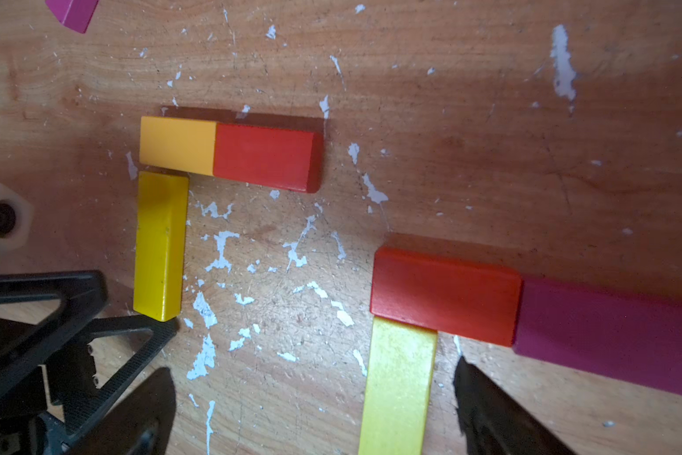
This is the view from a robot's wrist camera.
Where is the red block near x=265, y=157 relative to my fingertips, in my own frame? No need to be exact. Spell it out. left by twenty-eight millimetres, up by forty-three millimetres and forward by ninety millimetres
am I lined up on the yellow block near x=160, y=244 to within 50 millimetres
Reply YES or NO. NO
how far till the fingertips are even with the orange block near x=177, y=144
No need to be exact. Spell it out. one hundred sixteen millimetres
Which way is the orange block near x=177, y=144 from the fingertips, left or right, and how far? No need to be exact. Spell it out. left by eighty-six millimetres
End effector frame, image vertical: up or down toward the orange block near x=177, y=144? up
